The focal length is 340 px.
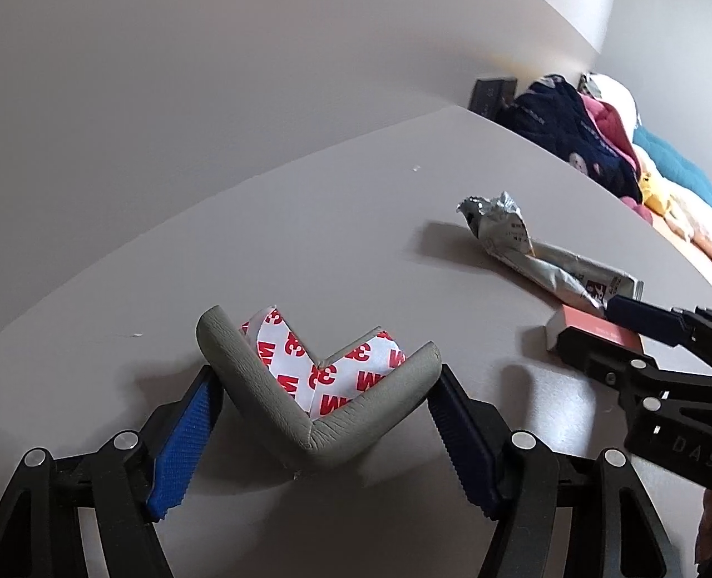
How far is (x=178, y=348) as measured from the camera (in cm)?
13.9

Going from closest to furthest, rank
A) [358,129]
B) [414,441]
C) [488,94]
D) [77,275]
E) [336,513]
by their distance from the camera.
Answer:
[336,513] < [414,441] < [77,275] < [358,129] < [488,94]

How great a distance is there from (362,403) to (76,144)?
0.173 metres

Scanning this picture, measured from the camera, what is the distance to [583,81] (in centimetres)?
115.6

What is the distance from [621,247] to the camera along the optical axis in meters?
0.244

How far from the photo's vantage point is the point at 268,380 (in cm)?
9.3

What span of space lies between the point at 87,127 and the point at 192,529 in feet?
0.604

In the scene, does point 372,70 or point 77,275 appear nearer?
point 77,275

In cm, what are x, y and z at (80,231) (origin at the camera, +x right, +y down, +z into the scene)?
(-15.2, -3.3, 14.4)

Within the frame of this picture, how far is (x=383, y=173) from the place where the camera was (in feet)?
0.822

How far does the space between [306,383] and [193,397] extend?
0.037 metres

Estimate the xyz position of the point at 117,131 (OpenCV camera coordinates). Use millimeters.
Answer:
(-120, -81, 130)

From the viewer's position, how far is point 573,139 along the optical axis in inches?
16.67

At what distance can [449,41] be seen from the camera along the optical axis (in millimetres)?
293

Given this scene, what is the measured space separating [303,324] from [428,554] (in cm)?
11.4

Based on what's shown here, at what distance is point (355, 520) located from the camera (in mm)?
105

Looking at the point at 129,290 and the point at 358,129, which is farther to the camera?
the point at 358,129

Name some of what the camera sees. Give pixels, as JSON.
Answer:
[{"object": "grey corner guard", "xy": [320, 415]}]
